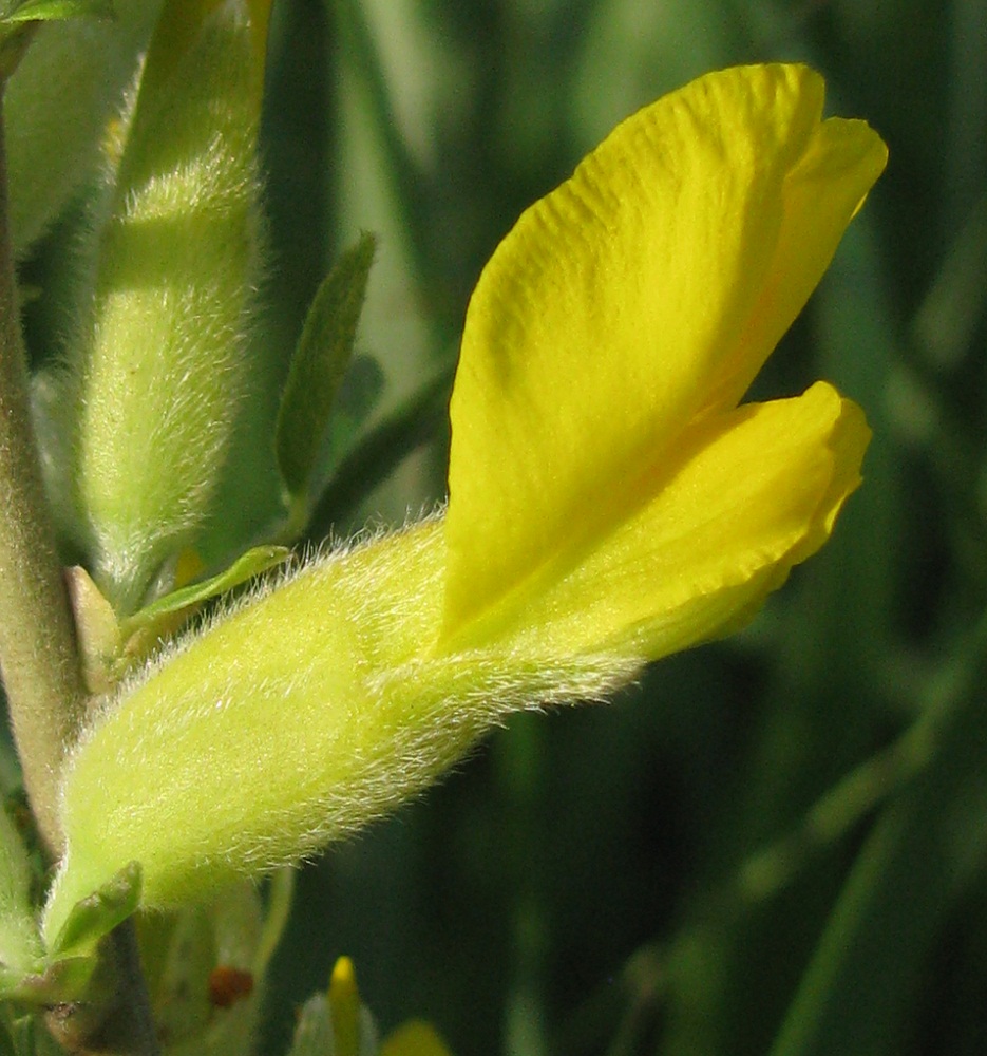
Q1. What's the camera depth reading for the yellow flower at 533,503?
a: 120 millimetres b: 251 millimetres c: 57 millimetres
A1. c

Q2. Find the distance between the yellow petal at 634,310 and the camera.
a: 116 millimetres b: 57 millimetres c: 234 millimetres
A2. b

Q3. For this image, is the small green leaflet at 321,365 less than 120 millimetres away from the camera?
a: No b: Yes
A3. b

Q4. How far from the camera would you say the spot at 314,648 is?
a: 102 millimetres b: 62 millimetres
A4. b

Q5. what's the real distance the small green leaflet at 321,365 to the spot at 314,648
Measure in millimetres.
A5. 8 millimetres

Q6. what's the real distance the spot at 27,132 to the yellow flower at 533,503
Measure in millimetres.
A6. 20 millimetres

